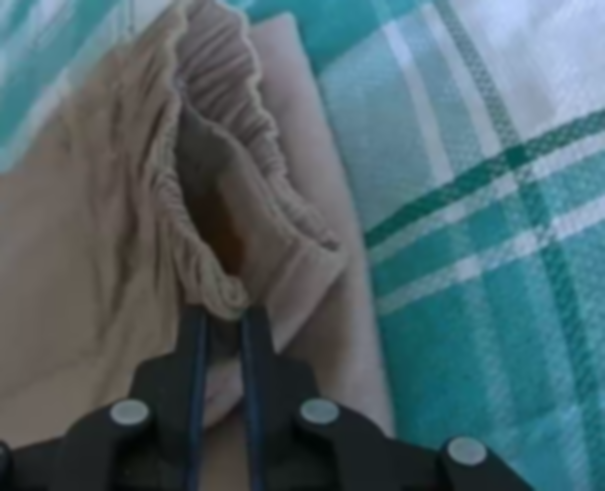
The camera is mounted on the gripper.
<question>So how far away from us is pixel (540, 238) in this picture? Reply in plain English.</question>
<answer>Close to 11.8 centimeters.</answer>
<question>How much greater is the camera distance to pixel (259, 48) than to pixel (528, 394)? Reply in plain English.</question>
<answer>Pixel (259, 48) is farther by 8.4 centimeters.</answer>
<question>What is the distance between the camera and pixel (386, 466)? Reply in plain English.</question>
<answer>Around 7.1 centimeters.</answer>
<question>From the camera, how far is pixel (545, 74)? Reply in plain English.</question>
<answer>Approximately 12.5 centimeters.</answer>
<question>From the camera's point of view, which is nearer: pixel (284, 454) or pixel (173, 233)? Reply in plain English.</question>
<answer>It looks like pixel (284, 454) is nearer.</answer>
